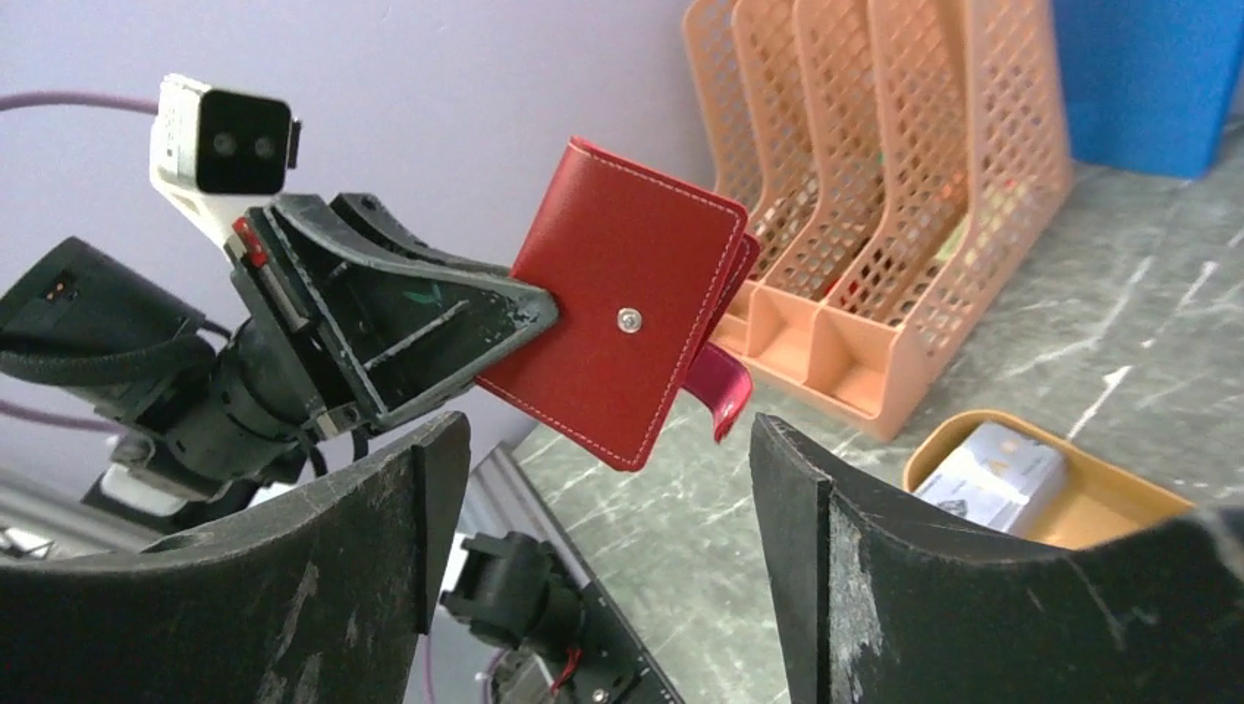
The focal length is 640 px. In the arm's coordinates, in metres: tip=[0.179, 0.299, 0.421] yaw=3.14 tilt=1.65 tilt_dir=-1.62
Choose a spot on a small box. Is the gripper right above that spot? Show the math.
Small box: at (999, 477)
Going straight down, the gripper lands: below the picture
Gap right in the picture ~ 0.089 m
Gap up in the picture ~ 0.169 m
Picture right, in the arm's axes = (cos(yaw), sin(yaw)) = (cos(3.14), sin(3.14)) = (-1.000, 0.002)
Picture up, in the arm's axes = (-sin(yaw), cos(yaw)) = (-0.002, -1.000)
Move = gap right * picture right + gap up * picture up = 0.089 * (-1.000, 0.002) + 0.169 * (-0.002, -1.000) = (-0.089, -0.169) m
New position = tip + move = (0.179, 0.299) + (-0.089, -0.169) = (0.090, 0.130) m
Length of the move = sqrt((-0.089)**2 + (-0.169)**2) = 0.191 m
Lined up (within 0.02 m)? 0.191 >= 0.02, so no
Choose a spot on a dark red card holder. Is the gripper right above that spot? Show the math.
Dark red card holder: at (641, 250)
Going straight down, the gripper lands: below the picture
Gap right in the picture ~ 0.001 m
Gap up in the picture ~ 0.086 m
Picture right, in the arm's axes = (cos(yaw), sin(yaw)) = (cos(3.14), sin(3.14)) = (-1.000, 0.002)
Picture up, in the arm's axes = (-sin(yaw), cos(yaw)) = (-0.002, -1.000)
Move = gap right * picture right + gap up * picture up = 0.001 * (-1.000, 0.002) + 0.086 * (-0.002, -1.000) = (-0.001, -0.086) m
New position = tip + move = (0.179, 0.299) + (-0.001, -0.086) = (0.178, 0.213) m
Length of the move = sqrt((-0.001)**2 + (-0.086)**2) = 0.086 m
Lined up (within 0.02 m)? 0.086 >= 0.02, so no
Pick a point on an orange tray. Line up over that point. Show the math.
Orange tray: at (1108, 505)
Going straight down, the gripper lands: below the picture
Gap right in the picture ~ 0.145 m
Gap up in the picture ~ 0.143 m
Picture right, in the arm's axes = (cos(yaw), sin(yaw)) = (cos(3.14), sin(3.14)) = (-1.000, 0.002)
Picture up, in the arm's axes = (-sin(yaw), cos(yaw)) = (-0.002, -1.000)
Move = gap right * picture right + gap up * picture up = 0.145 * (-1.000, 0.002) + 0.143 * (-0.002, -1.000) = (-0.145, -0.143) m
New position = tip + move = (0.179, 0.299) + (-0.145, -0.143) = (0.034, 0.156) m
Length of the move = sqrt((-0.145)**2 + (-0.143)**2) = 0.204 m
Lined up already (within 0.02 m)? 0.204 >= 0.02, so no
